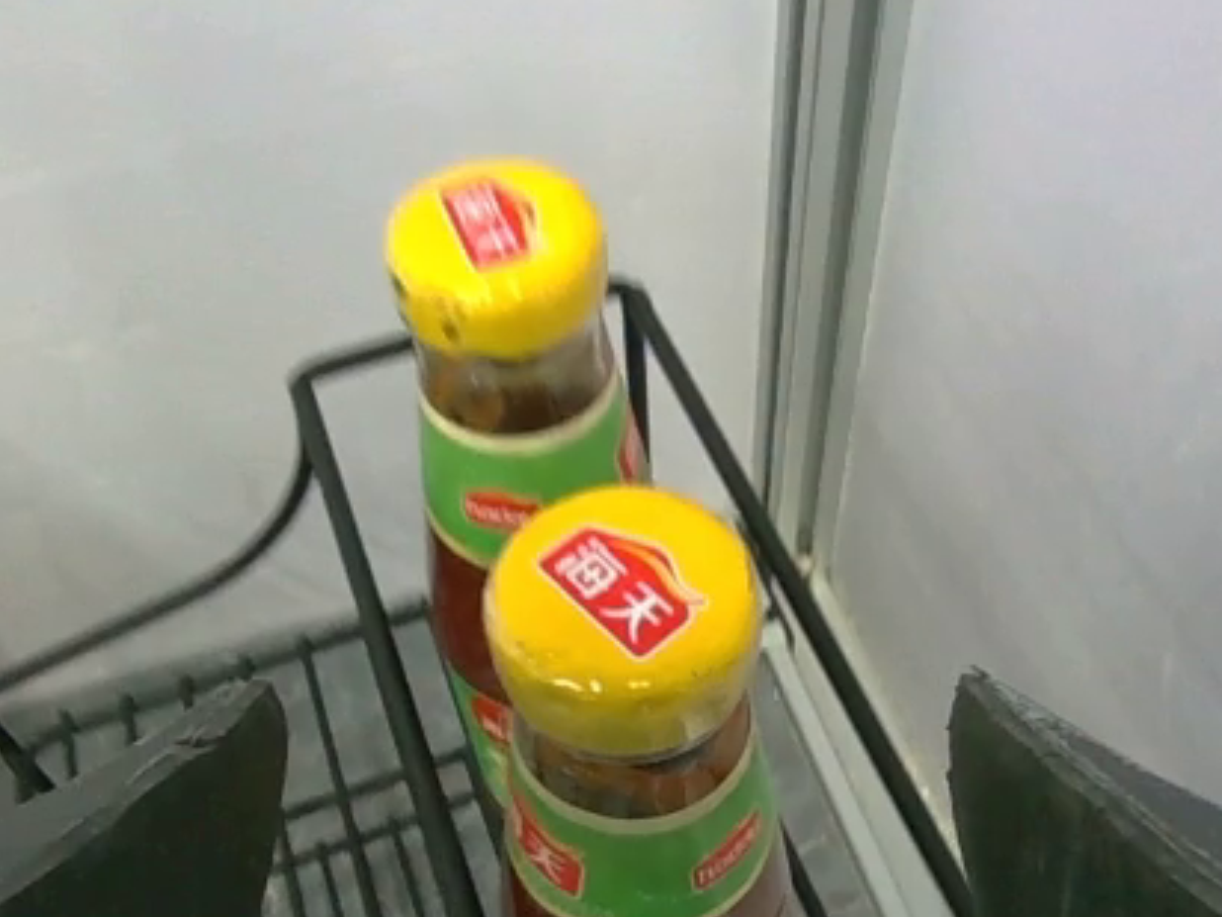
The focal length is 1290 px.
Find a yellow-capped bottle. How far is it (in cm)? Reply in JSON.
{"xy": [496, 232], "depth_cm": 19.4}
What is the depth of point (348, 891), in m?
0.475
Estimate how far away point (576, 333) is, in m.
0.203
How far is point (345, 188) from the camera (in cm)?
39.5
